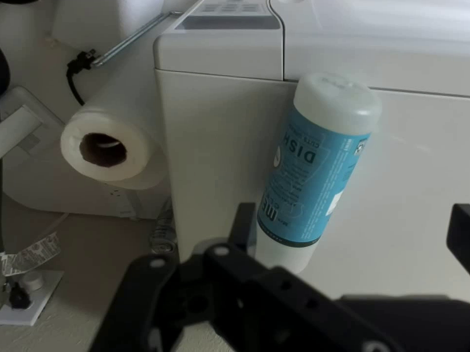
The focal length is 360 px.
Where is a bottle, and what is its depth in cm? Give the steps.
Location: (316, 176)
Endpoints: (274, 159), (346, 184)
Size in the image = √((346 - 274)² + (184 - 159)²) = 76 px
Physical size ≈ 5.9 cm
Depth = focal length × physical size / size in the image = 360 × 5.9 / 76 = 27.9 cm
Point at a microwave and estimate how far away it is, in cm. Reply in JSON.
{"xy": [457, 161], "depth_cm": 31.4}
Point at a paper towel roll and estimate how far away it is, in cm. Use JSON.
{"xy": [109, 147], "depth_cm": 36.5}
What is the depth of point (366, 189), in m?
0.339
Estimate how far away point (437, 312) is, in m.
0.091
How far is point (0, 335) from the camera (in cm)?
60.4
